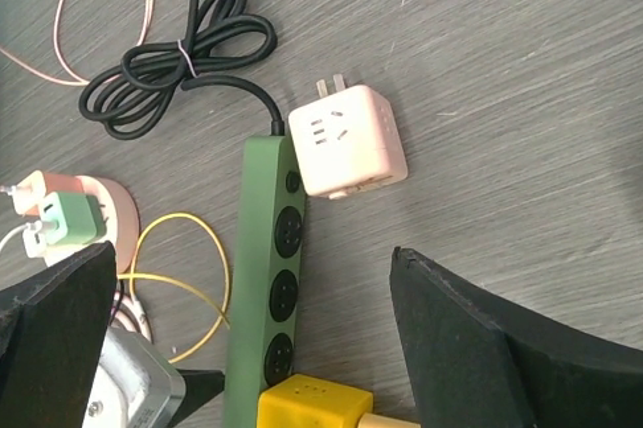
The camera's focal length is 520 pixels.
Input: Which sideways move, left or right, gets the gripper away from the yellow cube at 307,419?
Output: Left.
Input: To land on the white adapter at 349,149, should the yellow cube at 307,419 move up or down on screen?
Output: Up.
Input: Is it true that advancing the gripper 30 cm would make its fingertips overshoot the white adapter?
Output: Yes.
Input: Does shifting the gripper leftward increase its distance from the white adapter?
Output: Yes.
